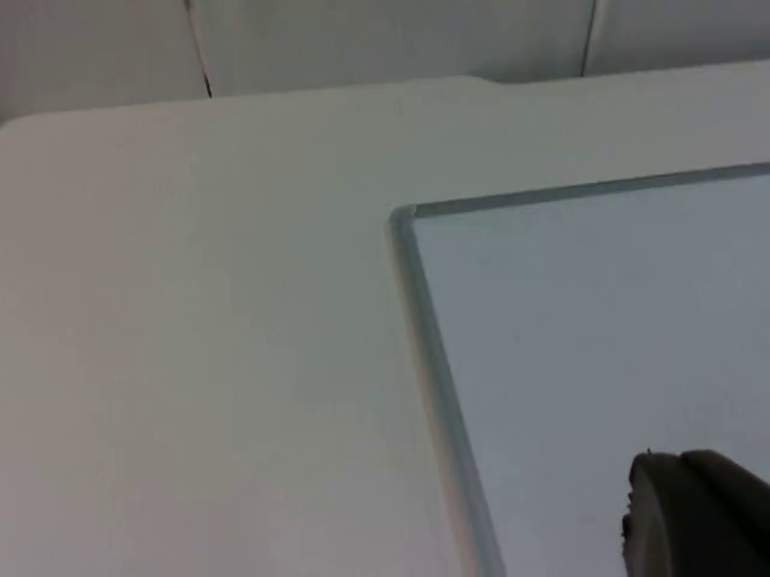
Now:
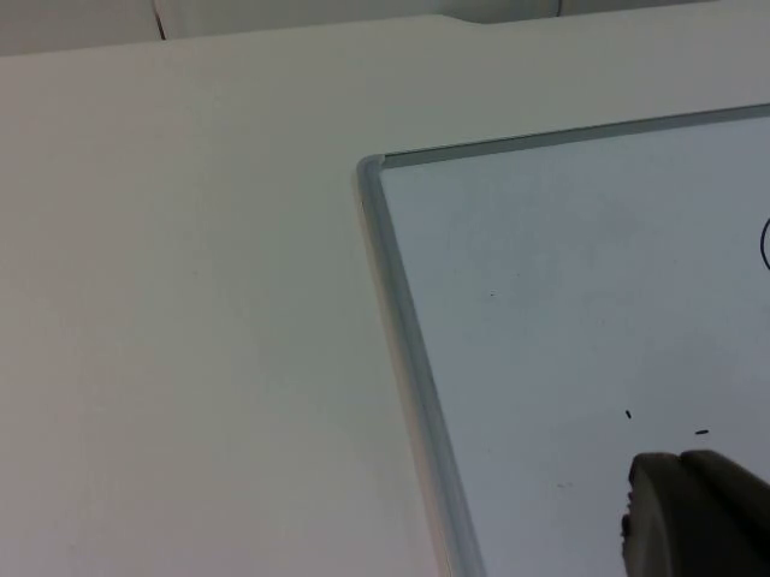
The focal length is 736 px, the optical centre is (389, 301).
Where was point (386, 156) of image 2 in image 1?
[418, 207]
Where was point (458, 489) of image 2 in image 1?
[485, 524]
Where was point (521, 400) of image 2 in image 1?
[545, 440]
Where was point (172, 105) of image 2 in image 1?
[219, 157]
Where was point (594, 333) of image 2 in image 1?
[616, 377]
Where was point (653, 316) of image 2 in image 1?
[673, 362]
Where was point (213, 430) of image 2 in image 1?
[254, 462]
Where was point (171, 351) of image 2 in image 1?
[215, 387]
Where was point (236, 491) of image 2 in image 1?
[275, 520]
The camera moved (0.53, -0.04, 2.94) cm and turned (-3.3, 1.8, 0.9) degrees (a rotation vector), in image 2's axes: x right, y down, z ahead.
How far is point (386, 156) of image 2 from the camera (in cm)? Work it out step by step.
Same point in image 1: (418, 207)
Lens distortion: small
Without the rotation = (418, 207) rotated by (3.3, -1.8, -0.9) degrees = (393, 163)
Parallax in x = 393 - 386 = 7 px, too small to triangulate
Estimated depth ≈ 58.3 cm
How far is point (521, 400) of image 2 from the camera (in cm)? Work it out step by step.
Same point in image 1: (545, 440)
Lens distortion: small
Without the rotation = (545, 440) rotated by (3.3, -1.8, -0.9) degrees = (521, 394)
Parallax in y = 394 - 400 = -6 px, too small to triangulate
Estimated depth ≈ 43.7 cm
